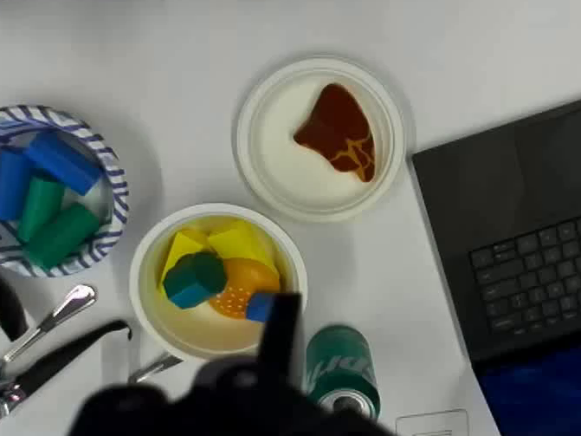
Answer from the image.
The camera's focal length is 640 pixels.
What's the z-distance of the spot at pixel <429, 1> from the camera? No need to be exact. 56 centimeters
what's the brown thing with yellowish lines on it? it looks like a toy steak.
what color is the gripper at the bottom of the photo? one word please black
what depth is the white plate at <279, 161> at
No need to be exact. 60 centimeters
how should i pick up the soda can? grip it gently around the sides and keep it upright so it doesn't dent or spill.
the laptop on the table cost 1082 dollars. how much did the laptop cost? the laptop cost 1082 dollars.
